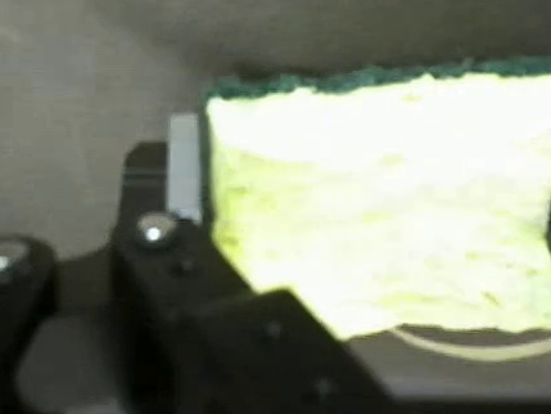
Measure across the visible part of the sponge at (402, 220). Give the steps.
True span ≈ 4.5 cm
Edge pixels: (398, 69), (405, 325)
Span in pixels = √((405 − 398)² + (325 − 69)²) = 256 px
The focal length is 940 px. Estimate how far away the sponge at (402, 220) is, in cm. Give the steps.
Distance from the camera = focal length × true span ÷ span in pixels = 940 × 4.5 ÷ 256 = 16.5 cm
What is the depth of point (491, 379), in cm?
19.2
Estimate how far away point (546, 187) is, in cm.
15.7
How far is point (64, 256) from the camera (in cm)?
20.6
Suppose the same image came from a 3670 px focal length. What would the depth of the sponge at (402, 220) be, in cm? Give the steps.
Distance from the camera = focal length × true span ÷ span in pixels = 3670 × 4.5 ÷ 256 = 64.5 cm
